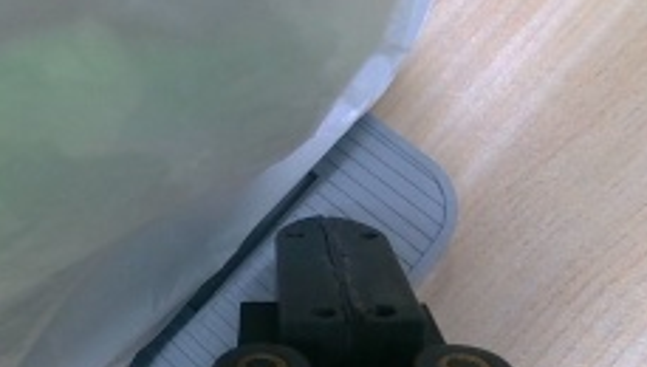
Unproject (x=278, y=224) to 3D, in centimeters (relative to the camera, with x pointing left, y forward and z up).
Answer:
(0.8, 11.2, -0.8)

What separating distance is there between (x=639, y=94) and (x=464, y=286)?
5.5cm

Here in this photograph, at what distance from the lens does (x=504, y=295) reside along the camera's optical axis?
118mm

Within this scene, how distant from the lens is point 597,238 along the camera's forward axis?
0.397 feet

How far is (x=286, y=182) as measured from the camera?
0.116 meters

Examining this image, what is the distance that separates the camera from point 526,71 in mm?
140

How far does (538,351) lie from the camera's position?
0.113 m

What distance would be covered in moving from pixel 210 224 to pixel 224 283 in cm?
1.1

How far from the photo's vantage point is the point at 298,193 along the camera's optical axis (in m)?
0.119

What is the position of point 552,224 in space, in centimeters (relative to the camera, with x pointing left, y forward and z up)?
(-4.5, 12.3, -0.8)

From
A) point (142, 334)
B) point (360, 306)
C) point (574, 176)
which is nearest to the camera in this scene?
point (360, 306)

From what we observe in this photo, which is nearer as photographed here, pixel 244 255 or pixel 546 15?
pixel 244 255

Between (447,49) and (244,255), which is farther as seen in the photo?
(447,49)

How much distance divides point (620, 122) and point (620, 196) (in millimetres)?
17

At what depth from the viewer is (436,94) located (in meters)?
0.141

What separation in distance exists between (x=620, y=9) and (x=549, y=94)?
2.7 cm

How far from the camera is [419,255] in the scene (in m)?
0.114

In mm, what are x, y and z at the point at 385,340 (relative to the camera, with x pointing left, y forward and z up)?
(-7, 70, -18)

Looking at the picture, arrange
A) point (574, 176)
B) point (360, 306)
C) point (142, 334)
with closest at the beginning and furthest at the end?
point (360, 306) < point (142, 334) < point (574, 176)

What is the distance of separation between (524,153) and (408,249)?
0.036 meters

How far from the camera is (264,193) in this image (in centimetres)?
11.2

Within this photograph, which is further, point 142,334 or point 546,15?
point 546,15
